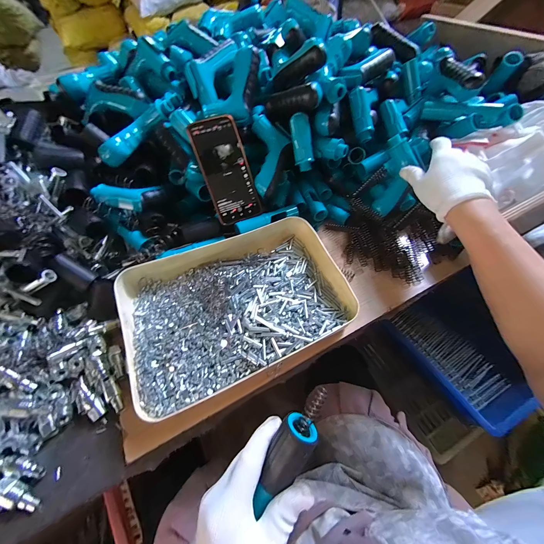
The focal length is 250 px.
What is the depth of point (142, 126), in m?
0.398
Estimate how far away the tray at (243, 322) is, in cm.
38.6
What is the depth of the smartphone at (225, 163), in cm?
41.3
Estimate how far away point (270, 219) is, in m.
0.432
